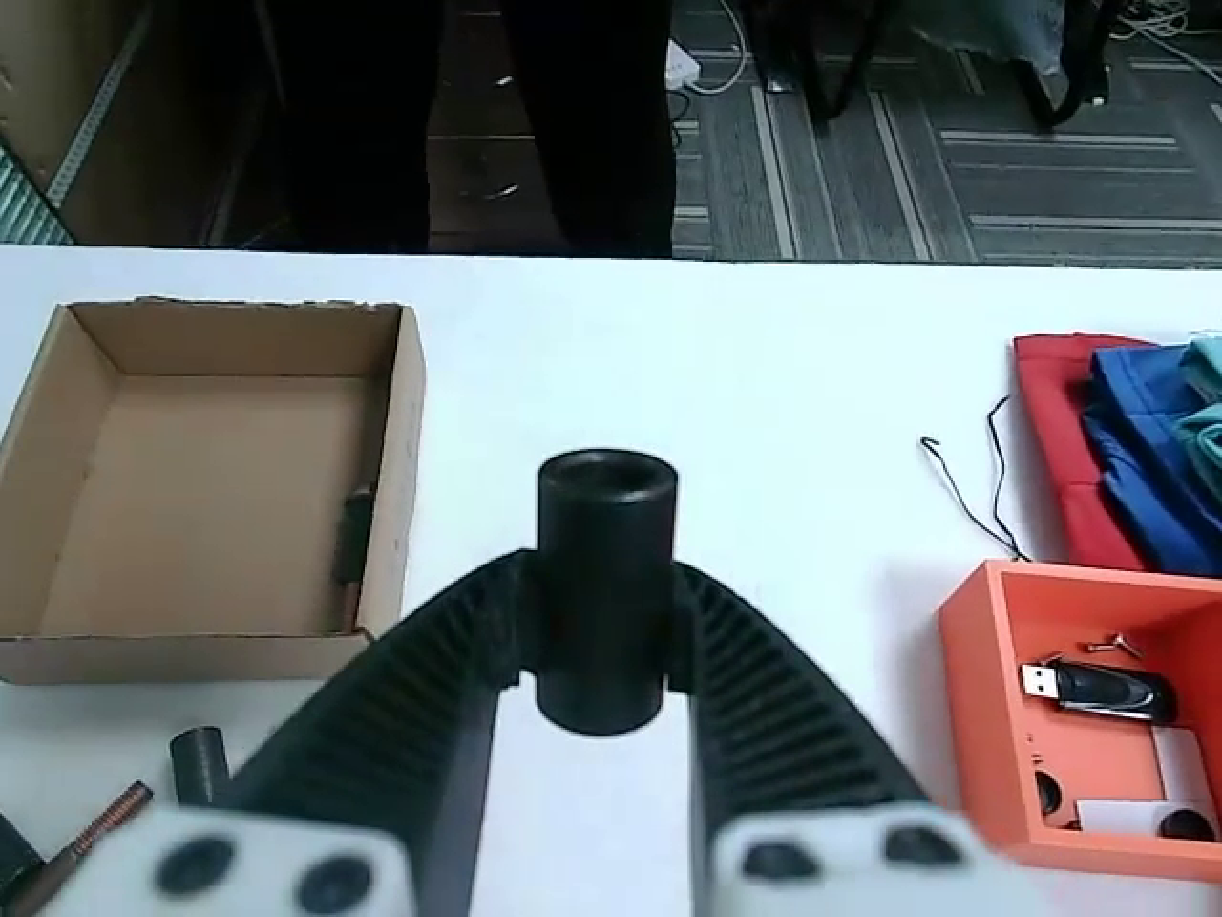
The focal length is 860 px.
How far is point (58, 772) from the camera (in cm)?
31.8
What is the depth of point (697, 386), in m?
0.42
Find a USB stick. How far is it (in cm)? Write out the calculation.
Position in the image: (1093, 684)
Opposite edges: (1093, 712), (1101, 665)
Span in the image = √((1101 - 1093)² + (712 - 665)²) = 48 px
Actual span ≈ 1.9 cm
Depth = focal length · actual span / span in the image = 860 · 1.9 / 48 = 34.0 cm
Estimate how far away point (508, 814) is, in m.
0.32
